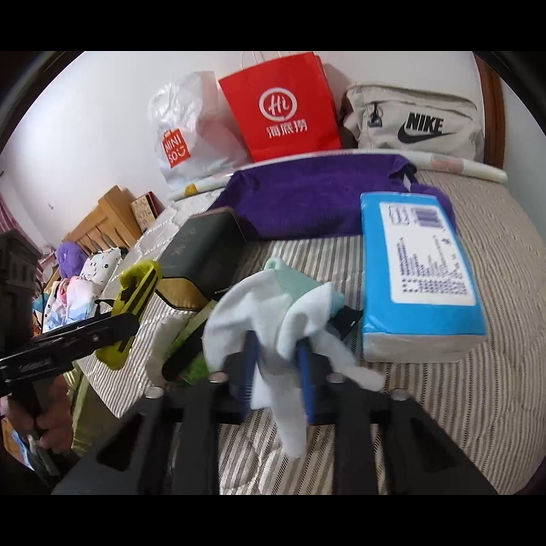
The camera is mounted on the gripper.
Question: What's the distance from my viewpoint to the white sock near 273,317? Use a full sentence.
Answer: The distance from the camera to the white sock near 273,317 is 12.0 cm.

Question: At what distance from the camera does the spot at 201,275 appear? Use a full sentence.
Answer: The spot at 201,275 appears at a camera distance of 20.2 cm.

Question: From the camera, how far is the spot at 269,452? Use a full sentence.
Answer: In this image, the depth of the spot at 269,452 is roughly 11.8 cm.

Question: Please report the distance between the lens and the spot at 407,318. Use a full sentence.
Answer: The distance between the camera and the spot at 407,318 comes out to 10.1 cm.

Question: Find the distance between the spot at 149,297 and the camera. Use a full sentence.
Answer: The estimated depth of the spot at 149,297 from the camera is 15.9 cm.

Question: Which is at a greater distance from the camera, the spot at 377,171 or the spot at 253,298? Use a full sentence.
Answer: For the spot at 377,171 versus the spot at 253,298, the deeper object is the spot at 377,171.

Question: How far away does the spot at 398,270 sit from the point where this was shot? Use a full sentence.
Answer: The estimated depth of the spot at 398,270 from the camera is 12.3 cm.

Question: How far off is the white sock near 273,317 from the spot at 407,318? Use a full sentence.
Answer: The distance separating the spot at 407,318 and the white sock near 273,317 is roughly 7.9 cm.

